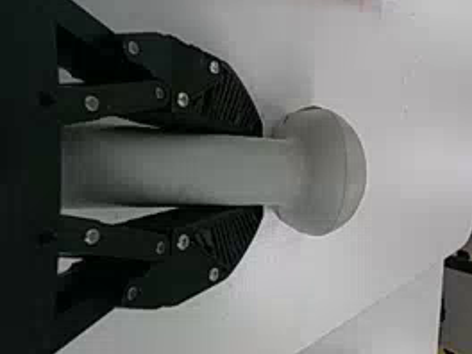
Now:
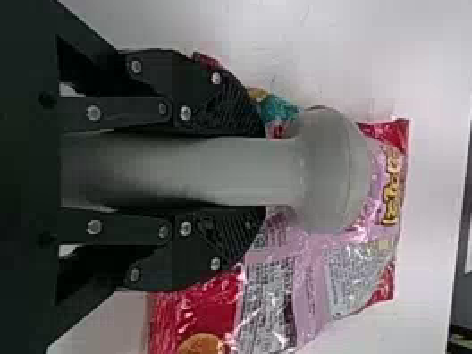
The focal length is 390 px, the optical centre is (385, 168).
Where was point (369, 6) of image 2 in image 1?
out of view
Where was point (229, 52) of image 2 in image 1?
out of view
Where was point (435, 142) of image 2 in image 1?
out of view
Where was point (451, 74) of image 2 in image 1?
out of view
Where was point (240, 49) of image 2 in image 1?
out of view
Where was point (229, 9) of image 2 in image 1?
out of view
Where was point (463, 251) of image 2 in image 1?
out of view
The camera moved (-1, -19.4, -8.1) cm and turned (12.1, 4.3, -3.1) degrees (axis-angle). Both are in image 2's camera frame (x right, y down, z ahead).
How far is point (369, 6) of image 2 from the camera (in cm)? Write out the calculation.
Same point in image 1: out of view, so can't triangulate
Depth by eye ≈ 40.1 cm
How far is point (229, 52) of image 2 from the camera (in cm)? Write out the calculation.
Same point in image 1: out of view, so can't triangulate
Depth by eye ≈ 27.3 cm
